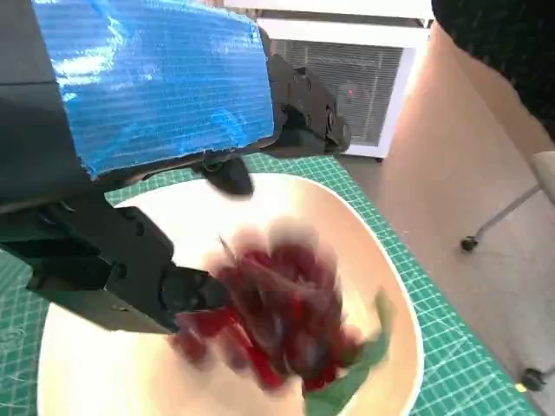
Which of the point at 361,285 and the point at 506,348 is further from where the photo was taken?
the point at 506,348

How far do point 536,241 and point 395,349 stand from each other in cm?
141.4

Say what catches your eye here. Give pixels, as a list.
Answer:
- green leaf [350,380]

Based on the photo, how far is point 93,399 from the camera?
8.23 inches

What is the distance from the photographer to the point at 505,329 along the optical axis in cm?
103.7

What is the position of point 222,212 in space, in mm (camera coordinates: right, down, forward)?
(-51, 2, 324)

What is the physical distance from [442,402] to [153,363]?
21.5 cm

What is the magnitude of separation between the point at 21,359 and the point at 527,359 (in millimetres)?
1204

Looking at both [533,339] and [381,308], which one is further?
[533,339]

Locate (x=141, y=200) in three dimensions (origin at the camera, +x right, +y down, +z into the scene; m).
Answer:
(-0.113, -0.008, 0.284)

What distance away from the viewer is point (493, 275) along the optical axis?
46.51 inches

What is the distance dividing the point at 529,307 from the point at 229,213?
119.6 centimetres

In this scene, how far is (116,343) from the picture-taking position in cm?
25.1

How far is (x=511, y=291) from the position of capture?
1.135 m

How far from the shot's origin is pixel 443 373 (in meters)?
0.264

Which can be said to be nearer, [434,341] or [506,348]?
[434,341]

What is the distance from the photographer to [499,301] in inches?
43.63

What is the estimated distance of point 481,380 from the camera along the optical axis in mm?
259
